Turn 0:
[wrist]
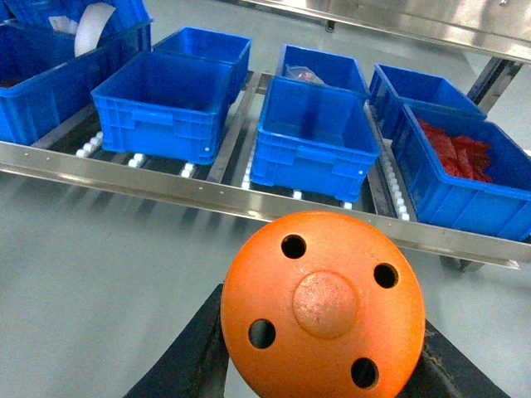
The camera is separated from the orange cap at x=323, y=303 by 69 mm.
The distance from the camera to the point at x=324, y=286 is 70 mm.
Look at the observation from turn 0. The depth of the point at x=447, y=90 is 1511 mm.
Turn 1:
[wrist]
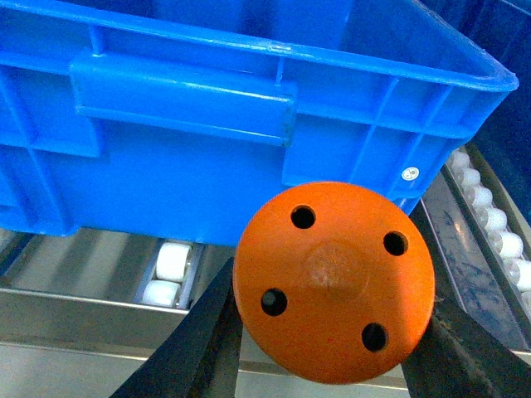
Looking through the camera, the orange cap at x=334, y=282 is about 70 mm away.
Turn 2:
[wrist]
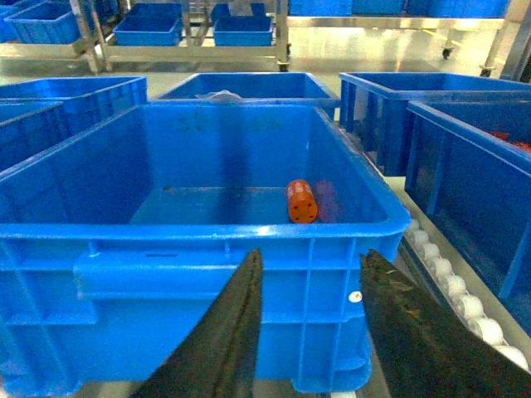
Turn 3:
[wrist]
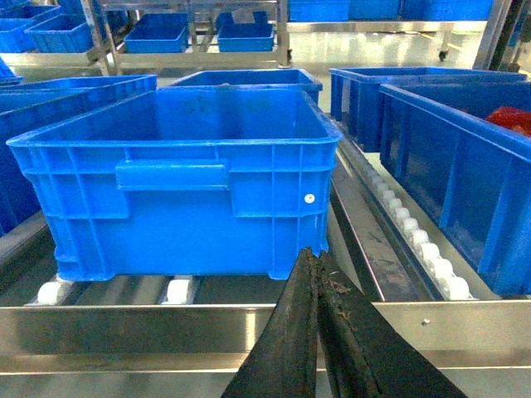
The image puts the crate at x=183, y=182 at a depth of 304 mm.
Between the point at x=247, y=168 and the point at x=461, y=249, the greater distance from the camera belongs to the point at x=461, y=249.
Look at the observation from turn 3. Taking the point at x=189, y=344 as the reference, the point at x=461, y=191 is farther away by 96 mm.
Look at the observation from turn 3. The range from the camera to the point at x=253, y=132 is 709 mm.
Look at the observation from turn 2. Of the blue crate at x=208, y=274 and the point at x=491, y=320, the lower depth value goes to the blue crate at x=208, y=274.
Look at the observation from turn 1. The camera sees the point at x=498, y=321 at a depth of 242 mm.
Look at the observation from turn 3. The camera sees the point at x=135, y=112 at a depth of 596 mm.
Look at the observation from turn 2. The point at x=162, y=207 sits 568 mm from the camera.
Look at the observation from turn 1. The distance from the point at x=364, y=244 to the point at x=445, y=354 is 28 mm.
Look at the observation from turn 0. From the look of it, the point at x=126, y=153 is 971 mm from the camera.
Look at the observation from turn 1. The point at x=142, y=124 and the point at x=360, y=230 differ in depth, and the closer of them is the point at x=360, y=230.
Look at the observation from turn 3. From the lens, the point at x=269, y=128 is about 705 mm away.
